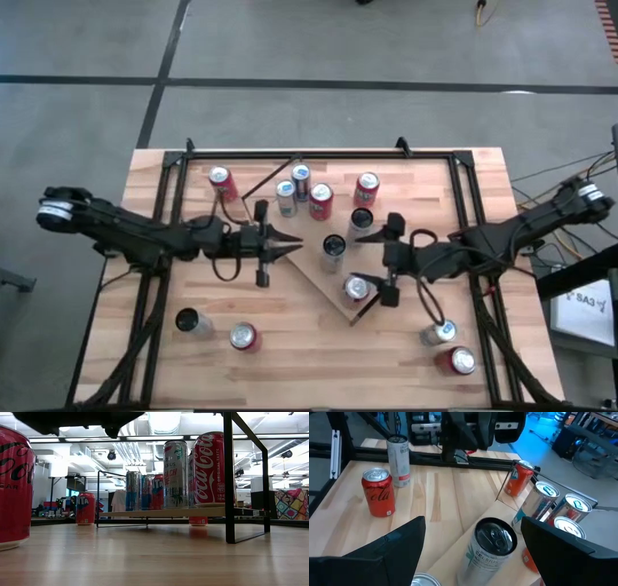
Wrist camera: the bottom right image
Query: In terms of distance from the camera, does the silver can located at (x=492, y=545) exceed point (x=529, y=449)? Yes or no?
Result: no
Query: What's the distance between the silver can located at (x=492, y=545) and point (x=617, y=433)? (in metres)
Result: 4.213 m
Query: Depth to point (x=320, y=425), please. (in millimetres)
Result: 2361 mm
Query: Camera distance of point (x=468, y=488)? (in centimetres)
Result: 57.3 cm
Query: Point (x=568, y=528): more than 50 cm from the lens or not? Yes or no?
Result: no
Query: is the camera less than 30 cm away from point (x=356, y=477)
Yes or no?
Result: no
